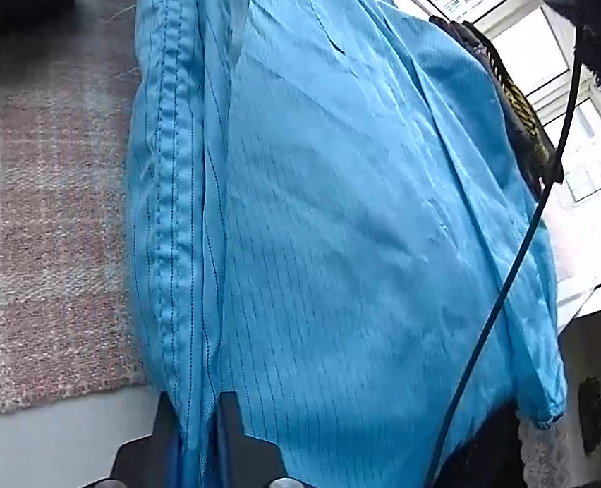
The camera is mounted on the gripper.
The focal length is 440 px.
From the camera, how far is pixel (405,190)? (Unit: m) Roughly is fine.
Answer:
Depth: 0.30 metres.
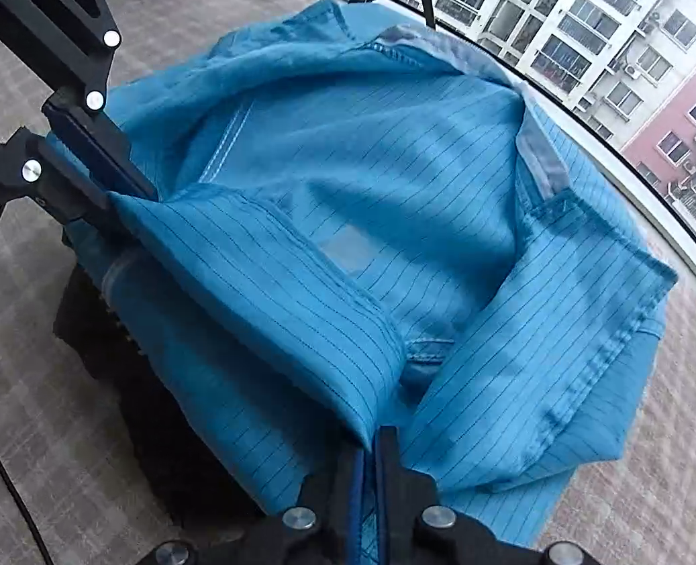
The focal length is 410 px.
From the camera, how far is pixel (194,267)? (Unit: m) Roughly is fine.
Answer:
Depth: 0.11 metres.
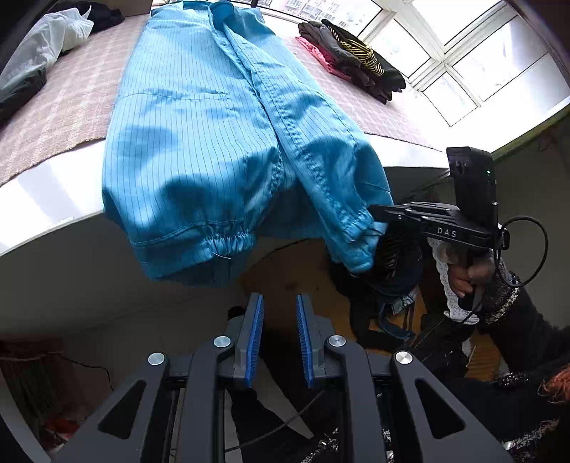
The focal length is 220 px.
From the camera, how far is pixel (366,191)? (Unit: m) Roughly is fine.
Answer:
Depth: 0.25 metres.
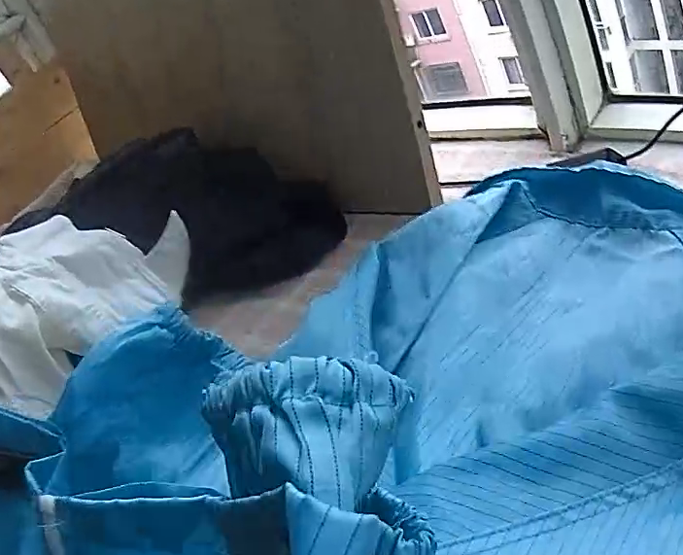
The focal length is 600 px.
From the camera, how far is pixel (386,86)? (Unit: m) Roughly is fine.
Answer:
Depth: 0.46 metres.
